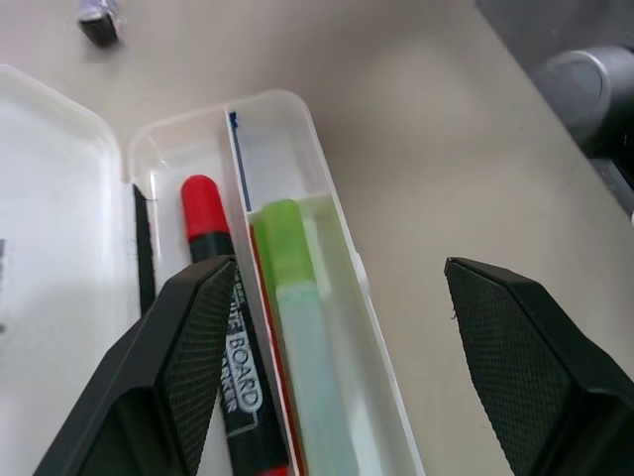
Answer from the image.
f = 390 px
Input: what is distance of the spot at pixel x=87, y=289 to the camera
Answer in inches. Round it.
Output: 6in.
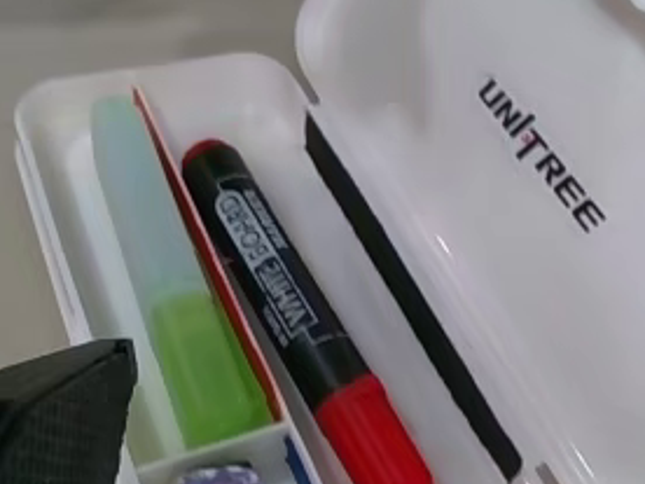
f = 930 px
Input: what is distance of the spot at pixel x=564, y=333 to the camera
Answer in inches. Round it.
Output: 8in.
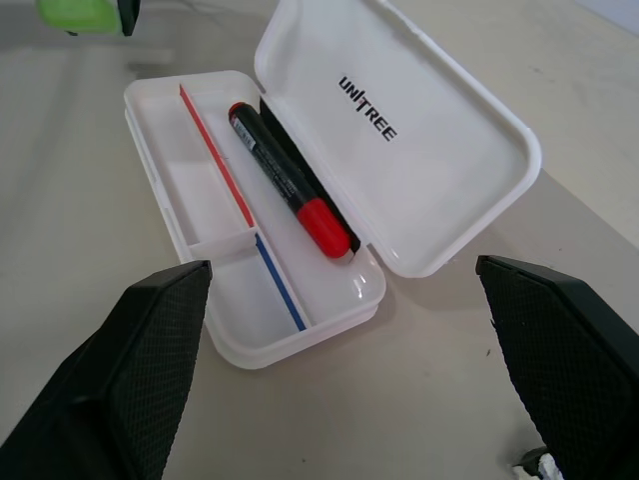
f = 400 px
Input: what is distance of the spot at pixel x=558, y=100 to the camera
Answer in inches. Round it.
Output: 14in.
